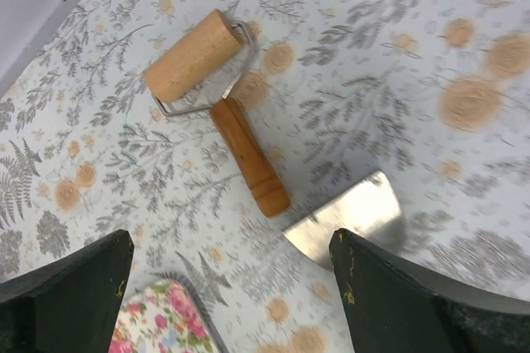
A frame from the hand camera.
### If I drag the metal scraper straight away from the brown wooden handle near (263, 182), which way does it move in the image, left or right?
Right

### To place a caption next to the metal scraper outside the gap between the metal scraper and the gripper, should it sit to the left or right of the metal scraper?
Right

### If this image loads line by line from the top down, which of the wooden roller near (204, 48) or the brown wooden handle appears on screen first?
The wooden roller

